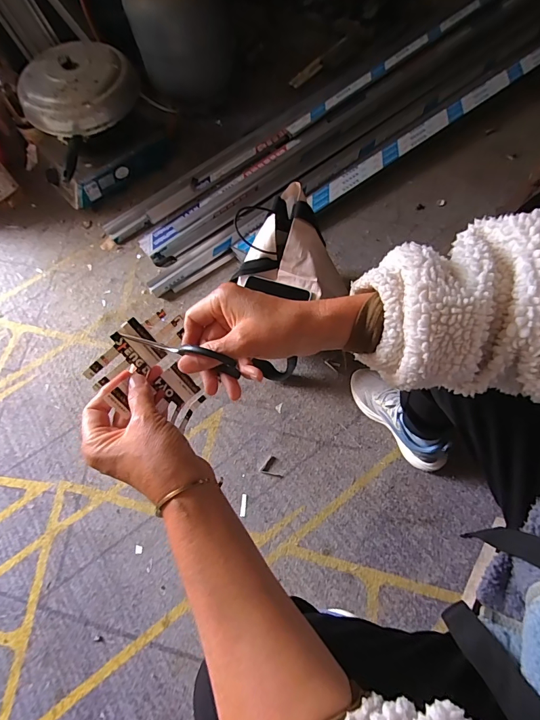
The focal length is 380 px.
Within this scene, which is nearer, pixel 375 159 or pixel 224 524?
pixel 224 524

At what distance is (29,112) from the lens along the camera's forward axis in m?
1.12

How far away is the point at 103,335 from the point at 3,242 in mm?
528

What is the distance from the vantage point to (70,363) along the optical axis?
3.343ft

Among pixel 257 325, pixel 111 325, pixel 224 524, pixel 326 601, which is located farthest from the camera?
pixel 111 325

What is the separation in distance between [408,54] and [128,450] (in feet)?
5.01

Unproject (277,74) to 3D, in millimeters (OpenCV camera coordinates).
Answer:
(42, -1186, 1626)

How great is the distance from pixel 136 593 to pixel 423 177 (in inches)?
50.48

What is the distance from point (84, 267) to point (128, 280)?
0.517ft

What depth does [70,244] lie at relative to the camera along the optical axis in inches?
48.00

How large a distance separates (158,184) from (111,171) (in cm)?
15.4

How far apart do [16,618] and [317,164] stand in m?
1.34

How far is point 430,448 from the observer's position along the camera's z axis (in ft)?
2.31

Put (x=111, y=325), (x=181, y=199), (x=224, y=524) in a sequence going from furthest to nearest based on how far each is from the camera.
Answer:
(x=181, y=199) → (x=111, y=325) → (x=224, y=524)

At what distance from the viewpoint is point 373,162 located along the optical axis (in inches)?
45.07

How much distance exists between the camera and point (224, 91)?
1493 millimetres

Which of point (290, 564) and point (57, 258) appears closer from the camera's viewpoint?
point (290, 564)

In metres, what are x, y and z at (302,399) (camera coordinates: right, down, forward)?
(0.081, 0.095, 0.884)

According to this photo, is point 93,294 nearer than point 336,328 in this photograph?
No

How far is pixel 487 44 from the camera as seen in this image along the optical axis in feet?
4.10

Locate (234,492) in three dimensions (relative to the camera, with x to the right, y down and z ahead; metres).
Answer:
(-0.072, 0.285, 0.812)

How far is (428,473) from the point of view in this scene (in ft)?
2.54

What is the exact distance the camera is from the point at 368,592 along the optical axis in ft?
2.26
